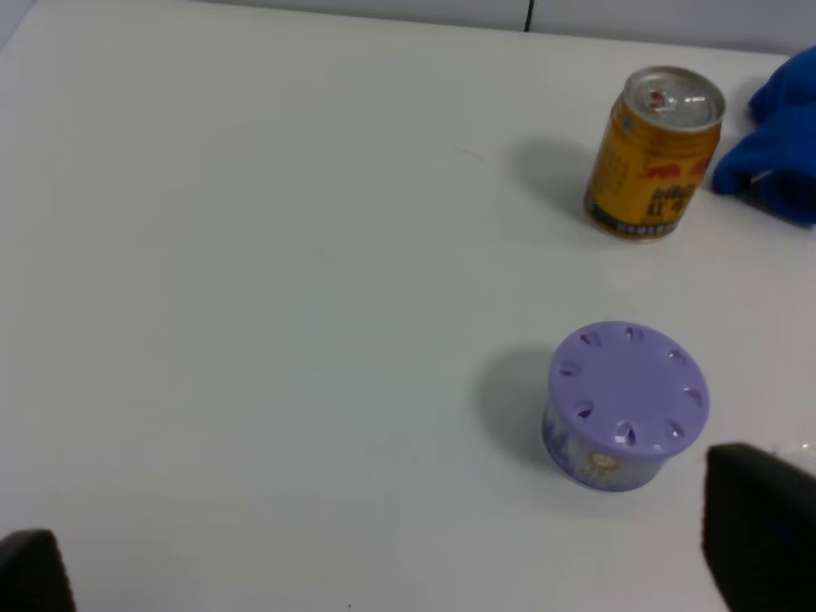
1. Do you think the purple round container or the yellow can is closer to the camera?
purple round container
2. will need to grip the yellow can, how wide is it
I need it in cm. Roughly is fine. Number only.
7
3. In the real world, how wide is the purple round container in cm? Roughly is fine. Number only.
9
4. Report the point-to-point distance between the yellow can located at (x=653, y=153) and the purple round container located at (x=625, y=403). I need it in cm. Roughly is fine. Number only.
17
